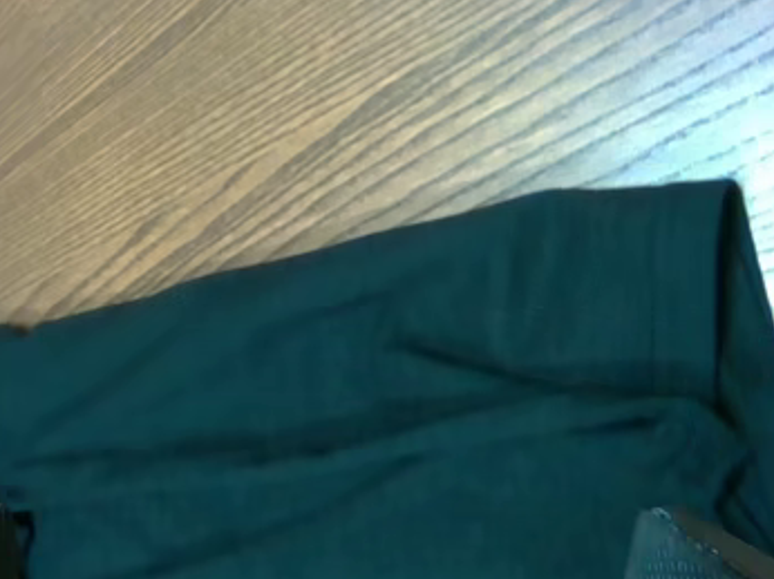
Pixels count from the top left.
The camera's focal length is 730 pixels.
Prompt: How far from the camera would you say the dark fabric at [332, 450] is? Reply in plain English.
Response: About 320 millimeters from the camera.

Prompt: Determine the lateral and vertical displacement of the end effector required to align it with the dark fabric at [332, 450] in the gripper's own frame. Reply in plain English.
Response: It's 3 millimeters to the right and 132 millimeters down.

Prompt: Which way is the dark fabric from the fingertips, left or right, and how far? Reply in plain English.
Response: 3 millimeters to the right, approximately.

